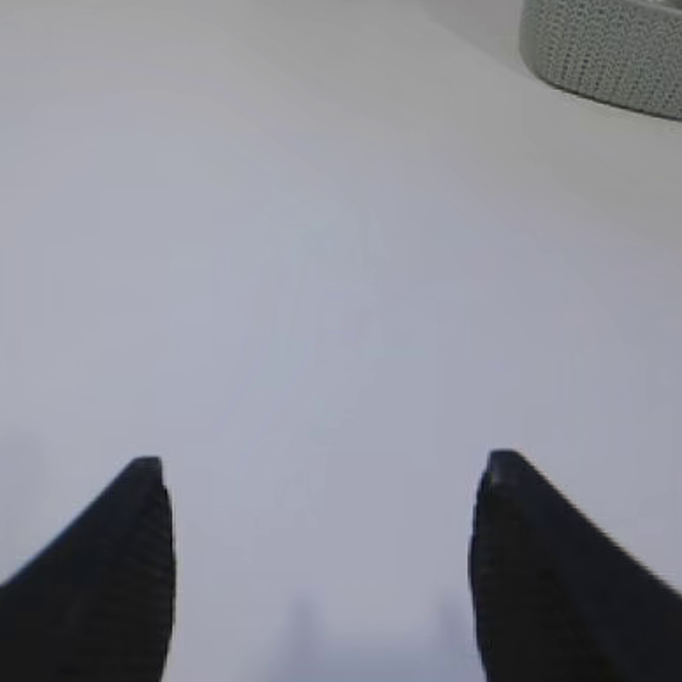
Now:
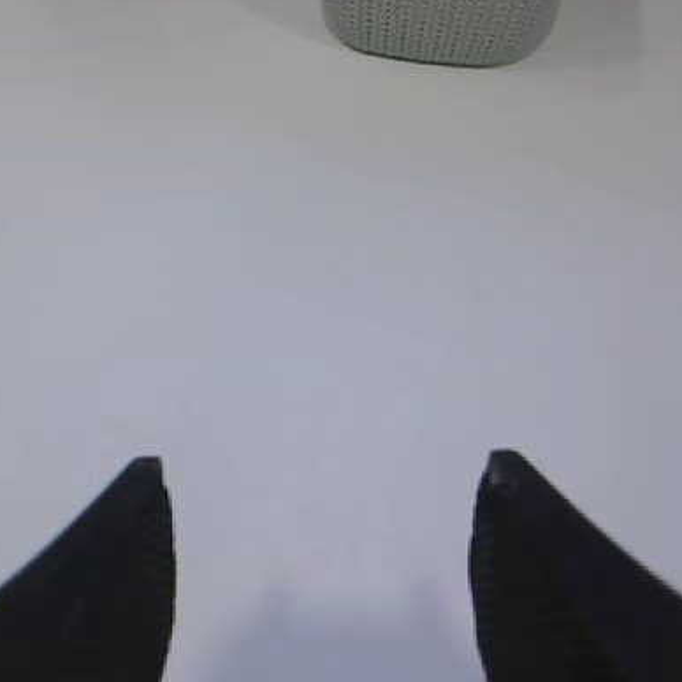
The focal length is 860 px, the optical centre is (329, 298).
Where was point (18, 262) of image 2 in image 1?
[187, 236]
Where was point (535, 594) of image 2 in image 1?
on the gripper
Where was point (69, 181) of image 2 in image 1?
[246, 167]
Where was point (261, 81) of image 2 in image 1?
[445, 100]
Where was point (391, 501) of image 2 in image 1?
hidden
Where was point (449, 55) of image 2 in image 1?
[644, 102]
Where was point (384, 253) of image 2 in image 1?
[541, 292]
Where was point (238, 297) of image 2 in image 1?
[387, 308]
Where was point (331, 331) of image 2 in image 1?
[474, 359]
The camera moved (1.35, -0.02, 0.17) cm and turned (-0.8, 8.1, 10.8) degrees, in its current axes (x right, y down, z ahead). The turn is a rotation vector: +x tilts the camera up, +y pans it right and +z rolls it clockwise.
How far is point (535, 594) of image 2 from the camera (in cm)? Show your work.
Match in image 1: it moves with the camera, so can't triangulate
Estimated depth ≈ 9.2 cm
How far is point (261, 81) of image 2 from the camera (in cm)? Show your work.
Match in image 1: (445, 100)
Lens distortion: small
Corrected for the turn = (445, 100) rotated by (0.8, -8.1, -10.8) degrees = (284, 82)
Disparity in x = 284 - 261 = 23 px
Pixels from centre = 284 - 329 = -45 px
Depth = (focal length × move right - pixels from centre × move ahead) / disparity = (860 × 1.35 - (-45) × 0.17) / 23 = (1161 - (-7.65)) / 23 = 1168.65 / 23 = 50.8 cm
